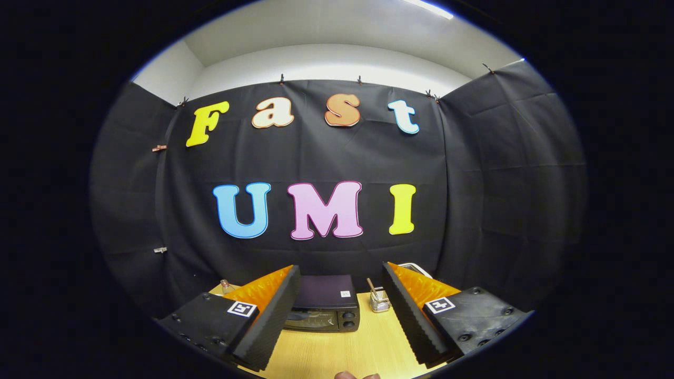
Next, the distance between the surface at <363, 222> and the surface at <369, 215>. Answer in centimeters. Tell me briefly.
Estimated: 4.6 cm.
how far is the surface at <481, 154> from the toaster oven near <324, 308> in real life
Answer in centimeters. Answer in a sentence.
They're about 103.7 cm apart.
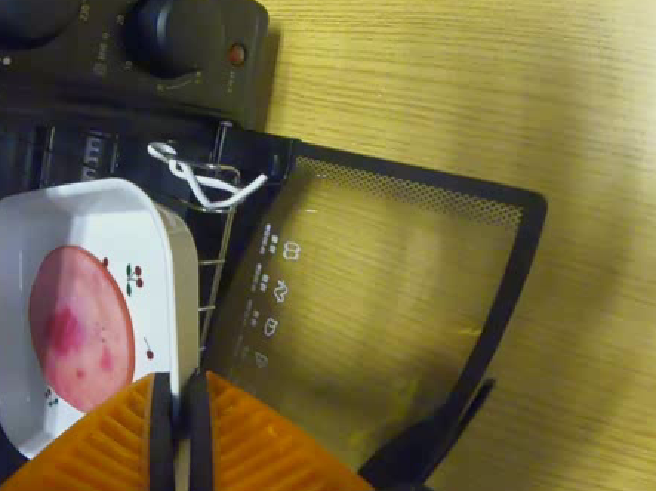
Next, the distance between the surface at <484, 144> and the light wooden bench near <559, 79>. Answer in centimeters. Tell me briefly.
Estimated: 3.9 cm.
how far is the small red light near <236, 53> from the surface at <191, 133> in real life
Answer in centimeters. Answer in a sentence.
They're about 4.2 cm apart.
